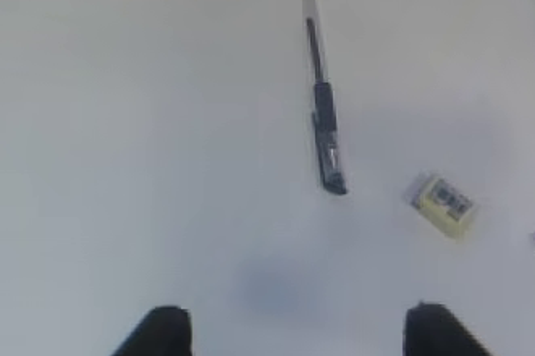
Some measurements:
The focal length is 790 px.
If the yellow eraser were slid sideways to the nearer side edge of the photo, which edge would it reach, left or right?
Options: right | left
right
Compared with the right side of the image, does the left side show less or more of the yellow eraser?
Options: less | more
less
